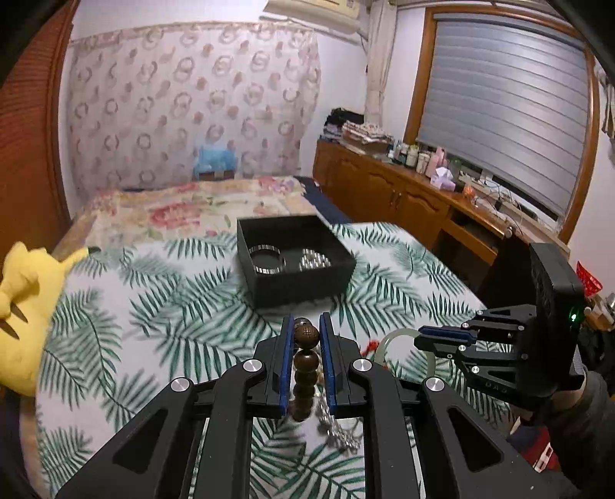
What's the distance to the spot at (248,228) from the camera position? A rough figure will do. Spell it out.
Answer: thirty-four centimetres
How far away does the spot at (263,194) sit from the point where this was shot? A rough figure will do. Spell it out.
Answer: one hundred twenty-nine centimetres
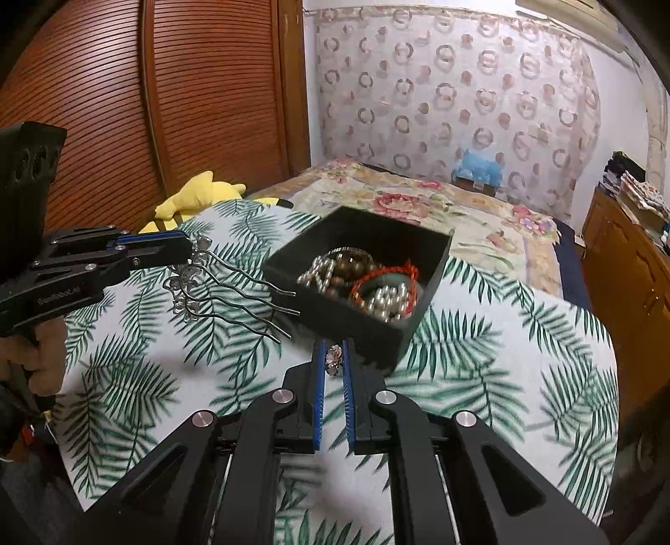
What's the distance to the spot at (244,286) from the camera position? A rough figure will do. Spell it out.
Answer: twenty-eight centimetres
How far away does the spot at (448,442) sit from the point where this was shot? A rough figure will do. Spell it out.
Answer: six centimetres
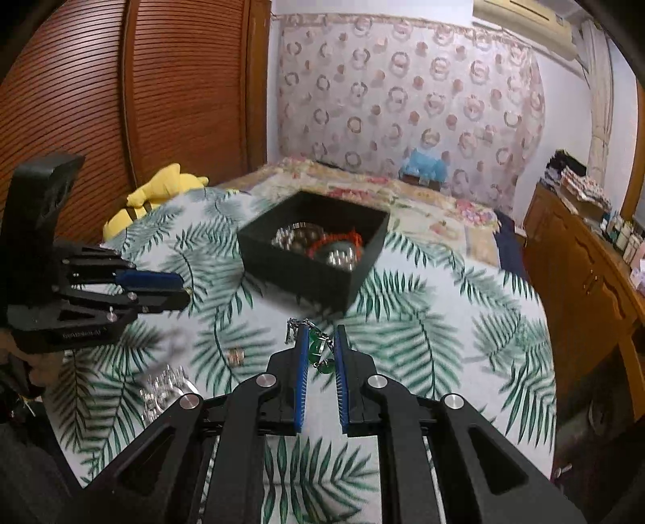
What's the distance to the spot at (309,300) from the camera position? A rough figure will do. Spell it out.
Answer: twenty-five centimetres
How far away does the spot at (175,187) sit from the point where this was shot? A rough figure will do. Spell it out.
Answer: sixty-five centimetres
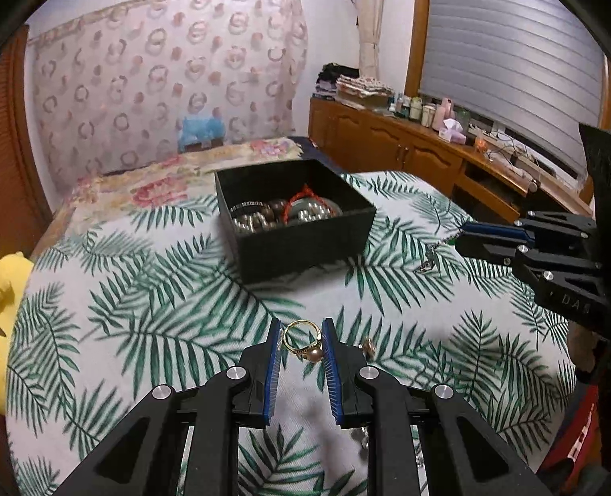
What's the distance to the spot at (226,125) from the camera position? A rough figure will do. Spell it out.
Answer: one hundred seventy-nine centimetres
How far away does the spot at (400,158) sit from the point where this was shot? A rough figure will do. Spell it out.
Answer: one hundred thirty-seven centimetres
